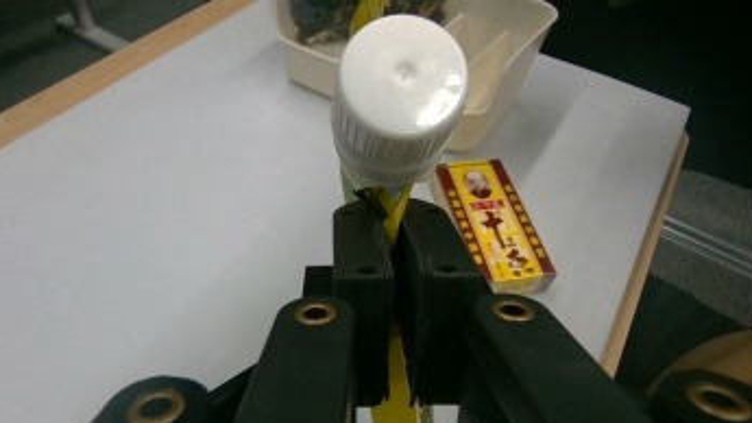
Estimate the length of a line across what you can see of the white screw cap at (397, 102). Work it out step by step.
True size ≈ 2.3 cm
Opposite edges: (337, 92), (457, 113)
Size in pixels = sqrt((457 - 337)^2 + (113 - 92)^2) = 122 px
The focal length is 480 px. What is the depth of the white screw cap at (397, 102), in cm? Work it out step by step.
Distance from the camera = focal length * true size / size in pixels = 480 * 2.3 / 122 = 9.0 cm
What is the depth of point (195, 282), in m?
0.339
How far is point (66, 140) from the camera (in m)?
0.421
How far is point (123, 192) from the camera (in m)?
0.387
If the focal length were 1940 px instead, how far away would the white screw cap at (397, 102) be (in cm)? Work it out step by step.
Distance from the camera = focal length * true size / size in pixels = 1940 * 2.3 / 122 = 36.6 cm
